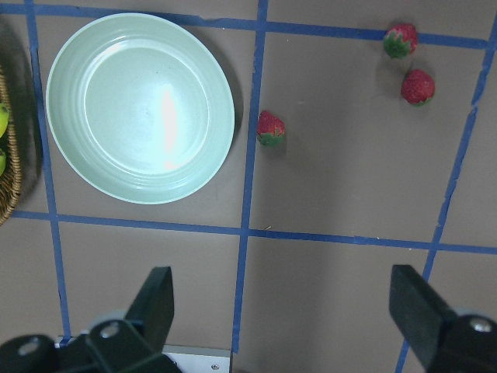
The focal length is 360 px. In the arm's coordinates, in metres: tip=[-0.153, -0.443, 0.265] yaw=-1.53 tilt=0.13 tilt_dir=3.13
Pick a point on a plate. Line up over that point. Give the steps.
Plate: at (140, 112)
Where the gripper would land: (271, 147)
Offset right in the picture ≈ -0.142 m
Offset up in the picture ≈ 0.038 m
Picture right, in the arm's axes = (cos(yaw), sin(yaw)) = (cos(-1.53), sin(-1.53)) = (0.041, -0.999)
Picture up, in the arm's axes = (-sin(yaw), cos(yaw)) = (0.999, 0.041)
Move = offset right × picture right + offset up × picture up = -0.142 × (0.041, -0.999) + 0.038 × (0.999, 0.041) = (0.032, 0.143) m
Target = tip + move = (-0.153, -0.443) + (0.032, 0.143) = (-0.121, -0.300) m
Length of the move = √(0.032² + 0.143²) = 0.147 m
Lined up before the move (within 0.02 m)? 0.147 ≥ 0.02, so no
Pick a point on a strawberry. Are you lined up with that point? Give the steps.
Strawberry: at (401, 38)
Where the gripper would land: (271, 147)
Offset right in the picture ≈ 0.123 m
Offset up in the picture ≈ 0.106 m
Picture right, in the arm's axes = (cos(yaw), sin(yaw)) = (cos(-1.53), sin(-1.53)) = (0.041, -0.999)
Picture up, in the arm's axes = (-sin(yaw), cos(yaw)) = (0.999, 0.041)
Move = offset right × picture right + offset up × picture up = 0.123 × (0.041, -0.999) + 0.106 × (0.999, 0.041) = (0.111, -0.119) m
Target = tip + move = (-0.153, -0.443) + (0.111, -0.119) = (-0.042, -0.562) m
Length of the move = √(0.111² + (-0.119)²) = 0.163 m
Lined up (within 0.02 m)? 0.163 ≥ 0.02, so no
